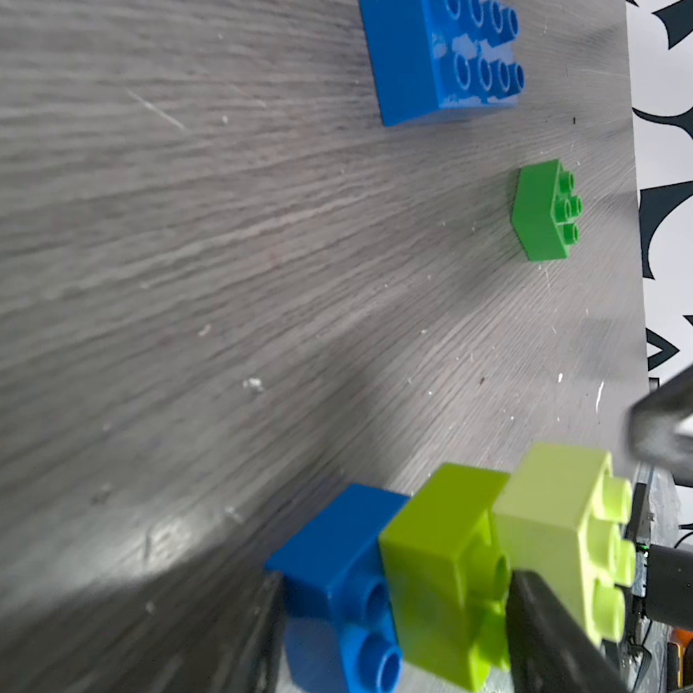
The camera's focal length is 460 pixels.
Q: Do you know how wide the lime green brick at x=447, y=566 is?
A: ~0.02 m
